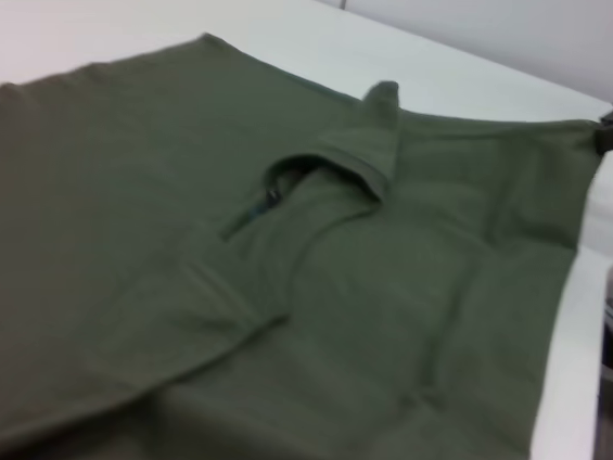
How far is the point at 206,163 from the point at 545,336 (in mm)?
246

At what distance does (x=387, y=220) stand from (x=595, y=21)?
50.6 centimetres

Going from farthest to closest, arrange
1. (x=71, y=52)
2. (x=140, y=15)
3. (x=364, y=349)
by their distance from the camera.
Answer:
(x=140, y=15), (x=71, y=52), (x=364, y=349)

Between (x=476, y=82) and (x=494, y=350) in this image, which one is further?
(x=476, y=82)

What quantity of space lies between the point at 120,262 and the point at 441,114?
1.290 feet

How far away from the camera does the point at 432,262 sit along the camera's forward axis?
43.2cm

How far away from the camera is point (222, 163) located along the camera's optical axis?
1.519ft

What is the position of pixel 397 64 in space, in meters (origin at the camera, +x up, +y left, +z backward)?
(0.188, -0.103, -0.750)

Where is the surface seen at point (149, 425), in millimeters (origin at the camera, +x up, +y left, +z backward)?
(-85, 68, -290)

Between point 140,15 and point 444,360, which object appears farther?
point 140,15

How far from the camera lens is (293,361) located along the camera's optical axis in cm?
33.4

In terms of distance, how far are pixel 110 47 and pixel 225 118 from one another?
16.8cm

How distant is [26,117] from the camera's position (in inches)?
18.09

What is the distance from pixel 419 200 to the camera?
48.9 cm

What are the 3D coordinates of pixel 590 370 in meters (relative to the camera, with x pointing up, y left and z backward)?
(-0.084, -0.170, -0.399)

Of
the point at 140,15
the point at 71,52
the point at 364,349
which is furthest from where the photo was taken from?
the point at 140,15

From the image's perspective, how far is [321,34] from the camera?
0.786 meters

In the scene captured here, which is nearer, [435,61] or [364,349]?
[364,349]

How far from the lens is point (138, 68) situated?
1.864 ft

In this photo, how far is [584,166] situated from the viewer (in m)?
0.508

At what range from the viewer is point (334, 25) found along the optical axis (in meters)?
0.830

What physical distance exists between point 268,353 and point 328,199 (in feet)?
0.492

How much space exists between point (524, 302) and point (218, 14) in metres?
0.514
